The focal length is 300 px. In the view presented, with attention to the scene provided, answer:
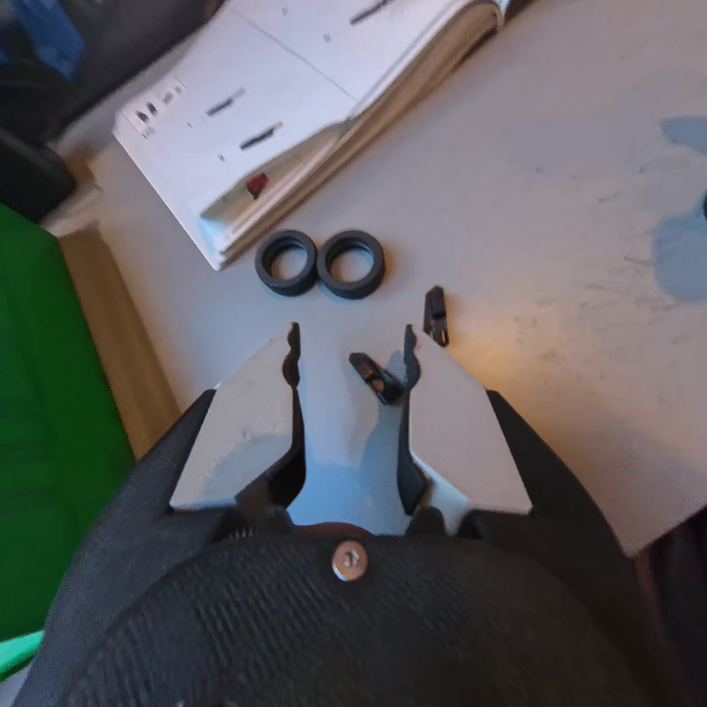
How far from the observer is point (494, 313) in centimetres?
17.5

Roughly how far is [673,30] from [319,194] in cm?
24.6

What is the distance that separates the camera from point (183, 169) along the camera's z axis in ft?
0.763

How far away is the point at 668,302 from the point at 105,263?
380 millimetres

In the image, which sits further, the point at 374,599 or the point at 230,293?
the point at 230,293

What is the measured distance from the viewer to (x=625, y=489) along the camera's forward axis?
14.6cm

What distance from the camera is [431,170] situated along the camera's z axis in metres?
0.202

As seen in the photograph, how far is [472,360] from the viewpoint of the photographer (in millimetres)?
172

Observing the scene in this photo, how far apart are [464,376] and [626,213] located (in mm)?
168

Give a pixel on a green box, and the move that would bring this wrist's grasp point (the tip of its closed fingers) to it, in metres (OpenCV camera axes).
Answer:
(38, 344), offset (-0.190, 0.010, 0.027)

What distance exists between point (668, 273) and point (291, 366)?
20.6 centimetres

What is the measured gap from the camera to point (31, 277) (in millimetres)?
204

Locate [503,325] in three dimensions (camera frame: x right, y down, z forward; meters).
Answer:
(0.088, -0.016, 0.173)

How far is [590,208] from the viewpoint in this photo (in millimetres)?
177

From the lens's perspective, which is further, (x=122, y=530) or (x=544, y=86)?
(x=544, y=86)

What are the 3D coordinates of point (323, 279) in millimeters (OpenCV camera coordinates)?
(-19, -46, 184)

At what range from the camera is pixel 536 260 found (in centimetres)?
17.6

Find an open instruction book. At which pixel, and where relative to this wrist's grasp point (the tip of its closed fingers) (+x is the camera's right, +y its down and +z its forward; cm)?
[267,115], offset (-6.2, -15.9, 6.4)

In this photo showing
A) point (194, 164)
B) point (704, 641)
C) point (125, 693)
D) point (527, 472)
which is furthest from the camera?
point (194, 164)
